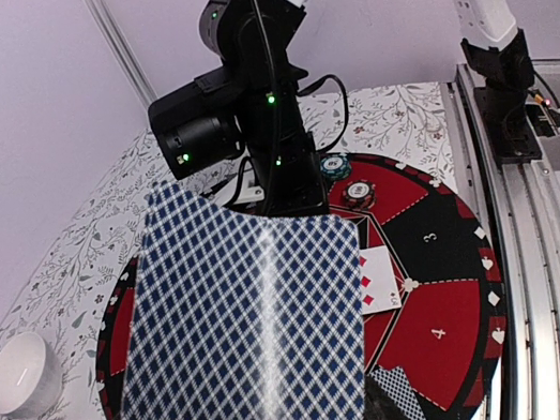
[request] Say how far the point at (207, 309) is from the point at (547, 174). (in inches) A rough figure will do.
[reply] 18
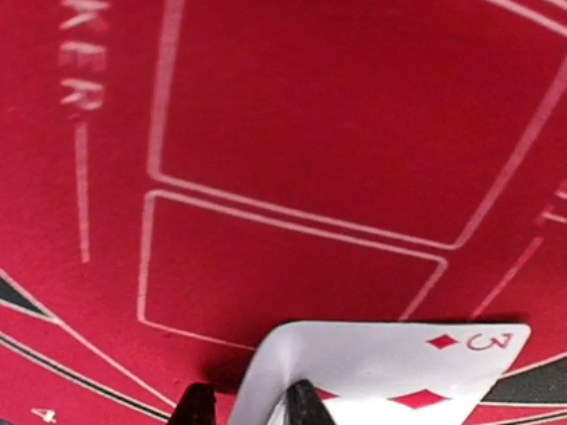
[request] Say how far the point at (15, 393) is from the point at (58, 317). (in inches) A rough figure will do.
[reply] 3
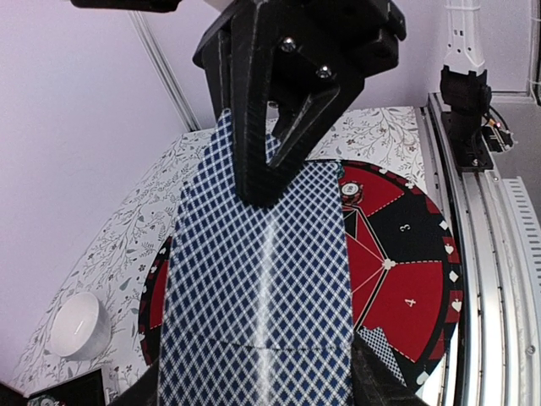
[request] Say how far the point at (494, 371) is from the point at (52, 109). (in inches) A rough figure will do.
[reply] 34
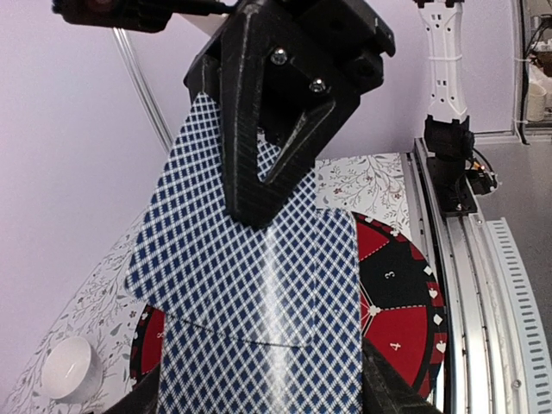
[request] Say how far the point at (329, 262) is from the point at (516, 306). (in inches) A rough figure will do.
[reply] 14
